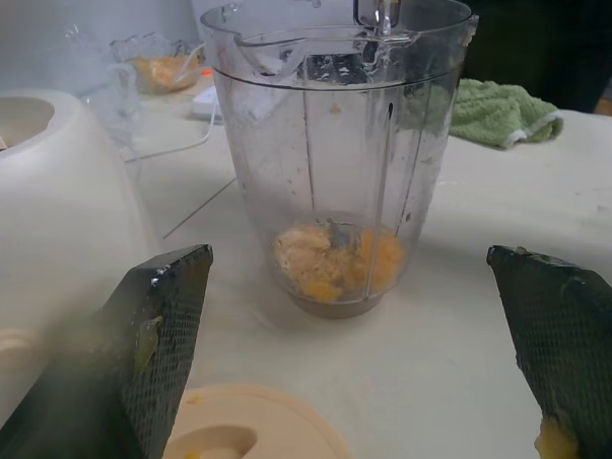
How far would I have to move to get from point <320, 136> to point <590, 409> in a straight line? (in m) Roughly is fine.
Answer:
0.13 m
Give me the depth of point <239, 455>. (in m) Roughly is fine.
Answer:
0.18 m
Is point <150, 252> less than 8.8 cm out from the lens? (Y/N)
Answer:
N
